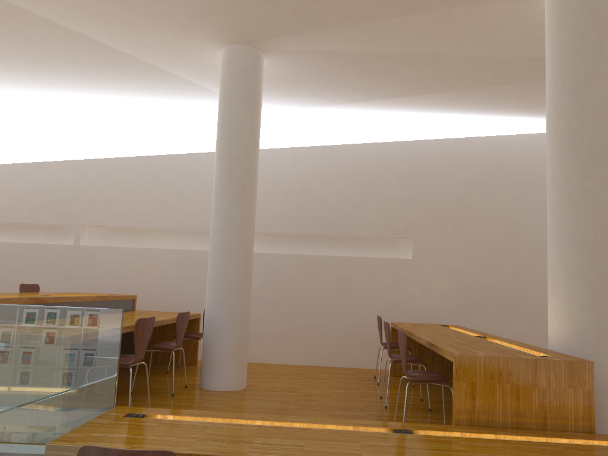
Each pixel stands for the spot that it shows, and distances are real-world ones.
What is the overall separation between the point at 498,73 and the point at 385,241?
2.51m

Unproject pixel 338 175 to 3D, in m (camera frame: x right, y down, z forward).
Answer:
(0.45, -0.68, 6.83)

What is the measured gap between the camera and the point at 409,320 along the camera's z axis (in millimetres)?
6563

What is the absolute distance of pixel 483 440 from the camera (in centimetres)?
262

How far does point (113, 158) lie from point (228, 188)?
9.27ft

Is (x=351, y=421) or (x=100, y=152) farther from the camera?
(x=100, y=152)

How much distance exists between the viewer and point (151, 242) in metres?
7.07

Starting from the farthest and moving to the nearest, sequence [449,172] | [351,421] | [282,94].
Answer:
[449,172] → [282,94] → [351,421]

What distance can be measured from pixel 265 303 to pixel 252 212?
200cm

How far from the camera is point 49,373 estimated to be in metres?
3.01

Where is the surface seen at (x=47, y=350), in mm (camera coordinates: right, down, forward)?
(-1477, 705, 3029)

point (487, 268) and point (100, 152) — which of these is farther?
point (100, 152)

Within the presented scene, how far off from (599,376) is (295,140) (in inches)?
186

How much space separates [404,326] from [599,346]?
85.1 inches

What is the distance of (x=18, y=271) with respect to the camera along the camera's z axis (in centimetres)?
689

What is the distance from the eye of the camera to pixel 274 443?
7.90 ft

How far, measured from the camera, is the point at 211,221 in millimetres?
5013

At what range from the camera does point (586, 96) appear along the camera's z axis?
3531 mm

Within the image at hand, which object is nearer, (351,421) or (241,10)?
(351,421)

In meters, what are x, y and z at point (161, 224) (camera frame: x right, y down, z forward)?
(-1.86, -0.05, 6.87)

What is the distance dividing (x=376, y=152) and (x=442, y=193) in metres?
0.99

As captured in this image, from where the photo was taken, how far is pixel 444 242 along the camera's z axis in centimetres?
666

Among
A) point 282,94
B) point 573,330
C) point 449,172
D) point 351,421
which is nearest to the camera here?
point 351,421
